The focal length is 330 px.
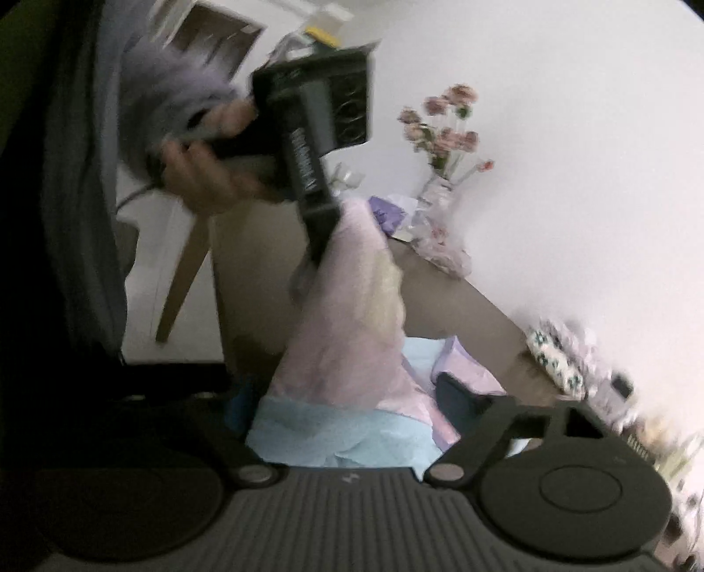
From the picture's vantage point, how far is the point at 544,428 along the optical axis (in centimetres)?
7.1

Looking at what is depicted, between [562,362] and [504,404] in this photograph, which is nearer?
[504,404]

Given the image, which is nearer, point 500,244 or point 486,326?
point 486,326

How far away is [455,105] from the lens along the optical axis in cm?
89.1

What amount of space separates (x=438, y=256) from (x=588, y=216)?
46.5cm

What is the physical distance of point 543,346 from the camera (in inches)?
22.62

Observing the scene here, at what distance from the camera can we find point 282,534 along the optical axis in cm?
4.1

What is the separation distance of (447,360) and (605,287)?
663mm

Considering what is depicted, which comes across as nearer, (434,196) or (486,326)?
(486,326)

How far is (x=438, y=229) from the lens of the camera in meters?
1.048

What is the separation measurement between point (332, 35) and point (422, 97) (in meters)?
2.426

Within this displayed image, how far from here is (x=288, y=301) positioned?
292 mm

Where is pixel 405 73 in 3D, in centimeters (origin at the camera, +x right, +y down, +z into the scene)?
(31.8, -136.1, 161.5)

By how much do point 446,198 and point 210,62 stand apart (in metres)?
4.274

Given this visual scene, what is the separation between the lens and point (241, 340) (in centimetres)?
21.3

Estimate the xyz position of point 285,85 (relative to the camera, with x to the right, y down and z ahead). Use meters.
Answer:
(-0.042, -0.136, 0.174)

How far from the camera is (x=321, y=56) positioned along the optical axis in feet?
0.603
